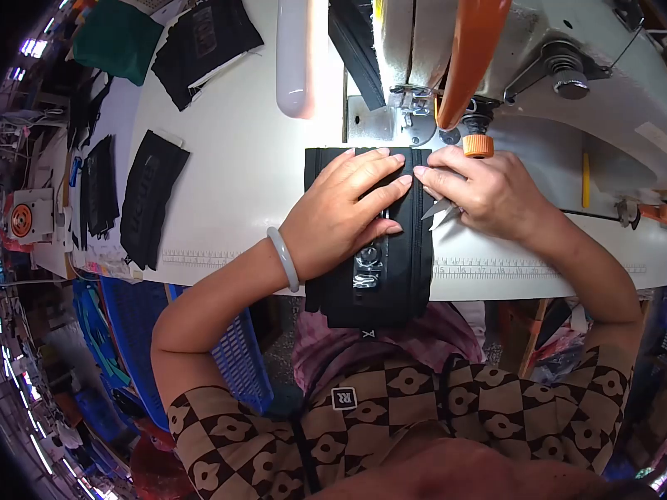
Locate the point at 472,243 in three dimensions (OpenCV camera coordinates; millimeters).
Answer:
(153, -8, 252)

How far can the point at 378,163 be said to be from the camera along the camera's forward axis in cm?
22.7

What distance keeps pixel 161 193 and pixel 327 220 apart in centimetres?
26.1

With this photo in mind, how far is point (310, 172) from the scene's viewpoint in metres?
0.27

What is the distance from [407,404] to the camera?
244 millimetres

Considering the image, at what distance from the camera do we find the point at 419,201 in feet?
0.83

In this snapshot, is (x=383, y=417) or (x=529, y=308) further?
(x=529, y=308)

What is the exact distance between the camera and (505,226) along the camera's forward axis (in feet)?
0.63

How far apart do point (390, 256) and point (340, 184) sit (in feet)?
0.30

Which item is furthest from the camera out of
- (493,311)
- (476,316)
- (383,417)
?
(493,311)

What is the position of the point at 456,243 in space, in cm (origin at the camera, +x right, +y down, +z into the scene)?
(13.4, -0.7, 25.7)

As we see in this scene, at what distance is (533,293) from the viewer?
23.3cm

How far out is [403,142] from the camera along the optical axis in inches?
9.81

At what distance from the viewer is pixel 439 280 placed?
0.27 metres

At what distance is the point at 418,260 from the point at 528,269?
14.5cm

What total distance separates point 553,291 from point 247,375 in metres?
0.80

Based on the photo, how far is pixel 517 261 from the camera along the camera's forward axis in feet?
0.80

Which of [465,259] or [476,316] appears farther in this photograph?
[476,316]

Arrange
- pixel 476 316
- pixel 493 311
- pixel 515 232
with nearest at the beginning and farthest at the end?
pixel 515 232 < pixel 476 316 < pixel 493 311

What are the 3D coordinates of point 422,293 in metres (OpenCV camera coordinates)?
(0.097, 0.048, 0.266)

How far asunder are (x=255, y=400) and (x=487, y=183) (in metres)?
0.85

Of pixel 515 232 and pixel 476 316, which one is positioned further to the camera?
pixel 476 316

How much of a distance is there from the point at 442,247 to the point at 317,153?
170mm
